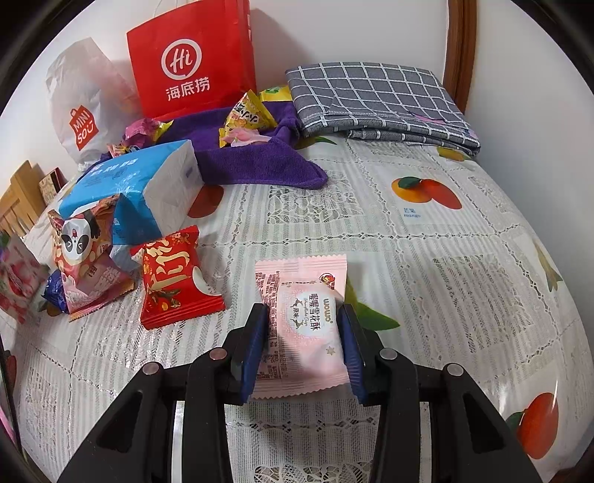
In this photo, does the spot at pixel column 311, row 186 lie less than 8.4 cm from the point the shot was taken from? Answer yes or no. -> No
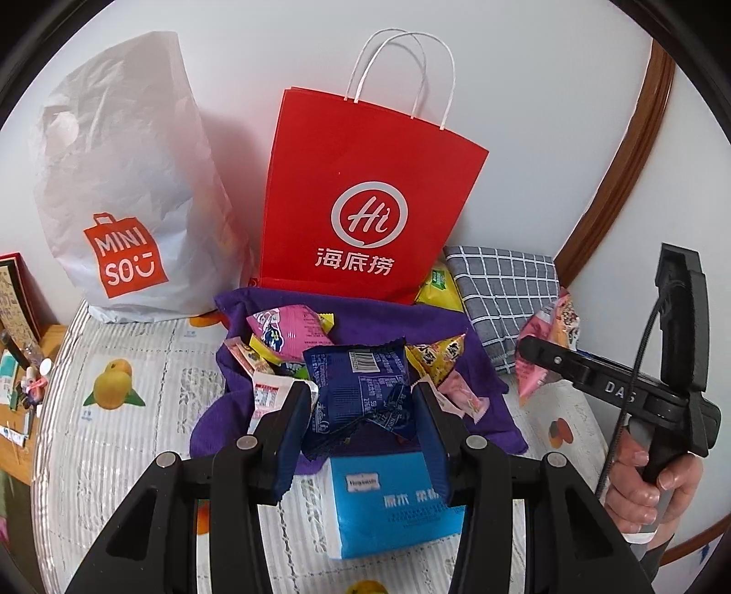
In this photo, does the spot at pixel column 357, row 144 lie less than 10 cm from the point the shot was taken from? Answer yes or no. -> No
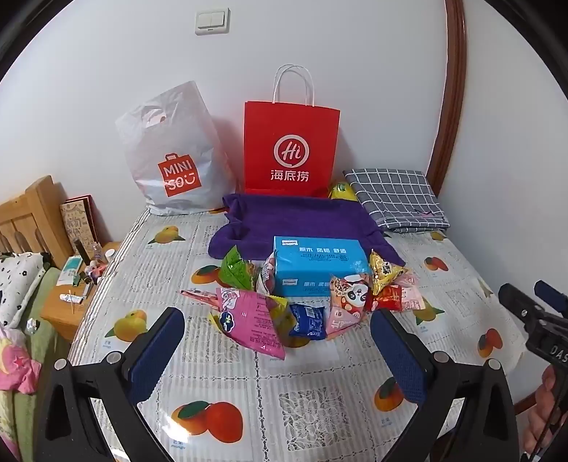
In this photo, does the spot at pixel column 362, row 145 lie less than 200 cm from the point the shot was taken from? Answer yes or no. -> Yes
